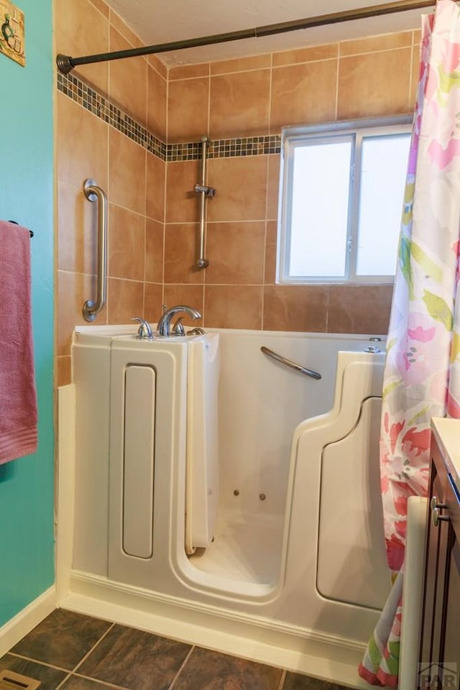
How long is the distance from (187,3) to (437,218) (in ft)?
4.77

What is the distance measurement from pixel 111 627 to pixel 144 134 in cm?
211

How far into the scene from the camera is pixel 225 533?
6.73 feet

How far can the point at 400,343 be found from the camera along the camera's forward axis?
125cm

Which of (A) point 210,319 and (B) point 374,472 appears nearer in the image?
(B) point 374,472

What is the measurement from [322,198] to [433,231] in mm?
1157

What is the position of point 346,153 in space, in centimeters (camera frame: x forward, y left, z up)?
(219, -58, 95)

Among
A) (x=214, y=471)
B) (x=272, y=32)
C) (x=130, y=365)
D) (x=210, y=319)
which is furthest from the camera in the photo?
(x=210, y=319)

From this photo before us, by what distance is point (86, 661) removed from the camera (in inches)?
55.3

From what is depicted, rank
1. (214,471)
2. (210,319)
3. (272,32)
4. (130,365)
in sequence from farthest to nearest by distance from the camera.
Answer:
(210,319), (214,471), (130,365), (272,32)

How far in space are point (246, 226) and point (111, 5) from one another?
107cm

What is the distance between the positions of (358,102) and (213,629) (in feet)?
7.39

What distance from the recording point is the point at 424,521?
1078 mm

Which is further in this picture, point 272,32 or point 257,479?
point 257,479

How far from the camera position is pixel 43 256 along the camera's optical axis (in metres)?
1.55

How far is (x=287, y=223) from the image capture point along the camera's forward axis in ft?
7.51

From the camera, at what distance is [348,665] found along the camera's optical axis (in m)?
1.39

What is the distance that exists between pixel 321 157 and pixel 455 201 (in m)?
1.24

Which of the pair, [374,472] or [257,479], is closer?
[374,472]

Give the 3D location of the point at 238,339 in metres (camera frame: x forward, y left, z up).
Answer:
(2.23, -0.04, 0.03)

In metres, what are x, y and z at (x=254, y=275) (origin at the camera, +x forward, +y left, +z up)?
(2.22, -0.12, 0.35)

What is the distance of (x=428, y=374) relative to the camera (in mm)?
1178

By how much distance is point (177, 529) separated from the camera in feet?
5.23
